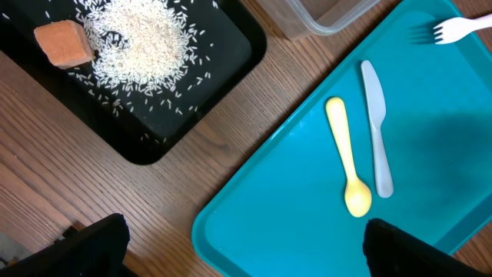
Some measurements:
**After a horizontal flip of this photo, the orange cube at <60, 35> would be on which side of the gripper: left or right?**
Right.

**Suppose the image is cut down the middle and the two halves trade places. Would the orange cube at <60, 35> then sit in the right-hand half?**
Yes.

